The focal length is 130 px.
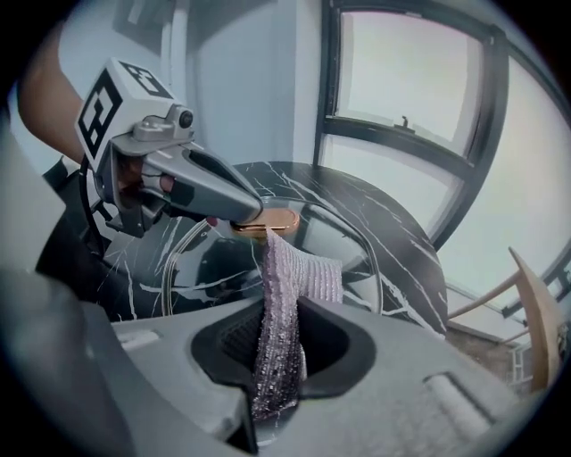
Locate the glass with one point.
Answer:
(357,240)

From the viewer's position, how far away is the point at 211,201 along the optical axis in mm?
94

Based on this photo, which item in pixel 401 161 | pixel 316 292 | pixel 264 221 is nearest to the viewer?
pixel 316 292

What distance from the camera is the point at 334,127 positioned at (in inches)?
24.27

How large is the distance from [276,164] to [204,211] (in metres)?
0.509

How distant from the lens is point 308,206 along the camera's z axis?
11.30 inches

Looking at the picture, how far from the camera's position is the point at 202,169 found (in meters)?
0.093

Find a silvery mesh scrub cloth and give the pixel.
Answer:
[288,286]

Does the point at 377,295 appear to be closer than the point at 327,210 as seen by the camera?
Yes

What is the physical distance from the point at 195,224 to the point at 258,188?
0.186 m

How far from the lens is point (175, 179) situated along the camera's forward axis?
7.4 cm

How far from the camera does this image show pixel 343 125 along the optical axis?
0.589 meters

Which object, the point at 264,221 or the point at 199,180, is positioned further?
the point at 264,221

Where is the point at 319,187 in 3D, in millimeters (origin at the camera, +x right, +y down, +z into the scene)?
(93, -117, 366)

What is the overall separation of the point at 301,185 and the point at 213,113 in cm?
80.6

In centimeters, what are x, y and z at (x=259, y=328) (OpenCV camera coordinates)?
(-1.9, 6.8, 7.8)

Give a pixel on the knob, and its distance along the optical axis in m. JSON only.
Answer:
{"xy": [267, 220], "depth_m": 0.140}

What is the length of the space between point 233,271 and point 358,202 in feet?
1.040

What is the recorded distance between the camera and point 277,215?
0.144 metres

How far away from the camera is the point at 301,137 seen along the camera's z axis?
554mm
